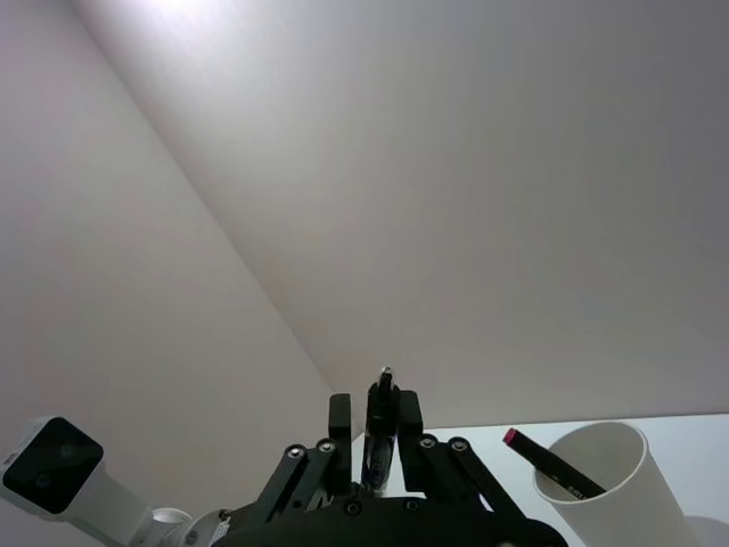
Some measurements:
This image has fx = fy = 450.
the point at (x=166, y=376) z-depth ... 72.0 cm.
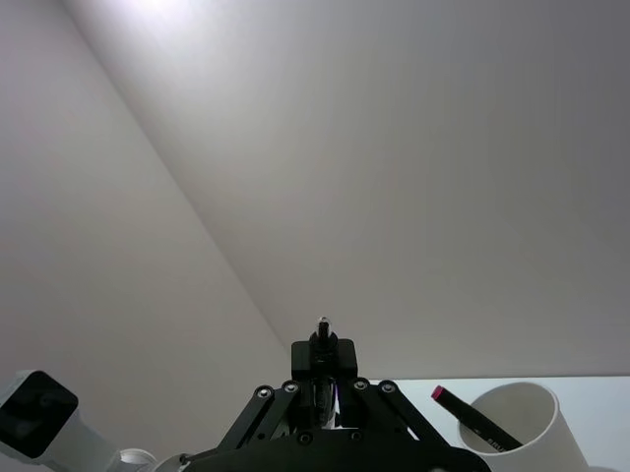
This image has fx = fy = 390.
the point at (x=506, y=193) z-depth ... 47.1 cm.
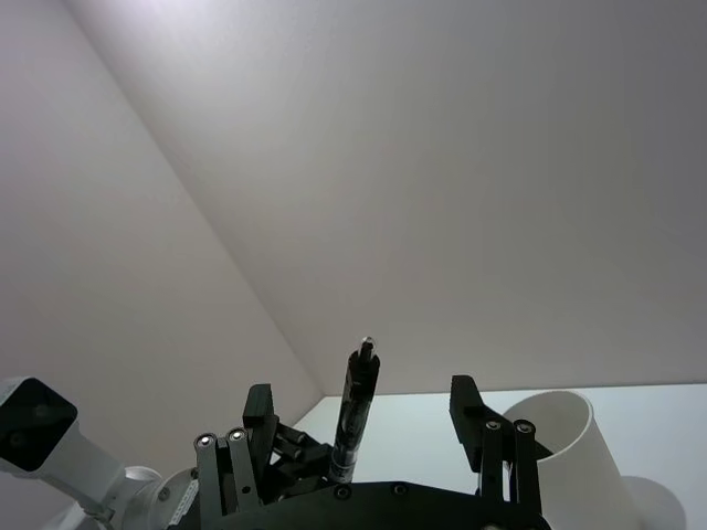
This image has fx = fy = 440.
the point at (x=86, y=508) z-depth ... 31.9 cm.
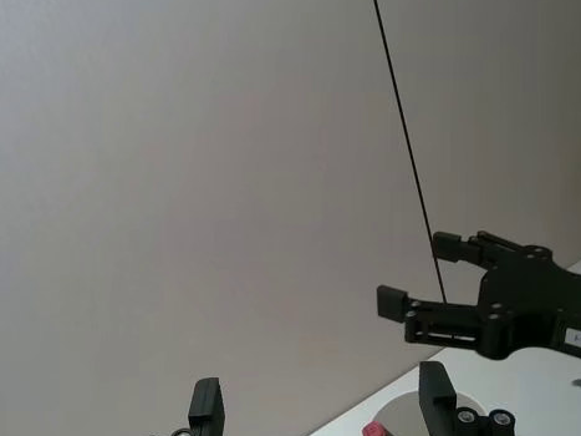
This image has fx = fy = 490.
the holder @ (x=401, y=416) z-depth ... 38.9 cm.
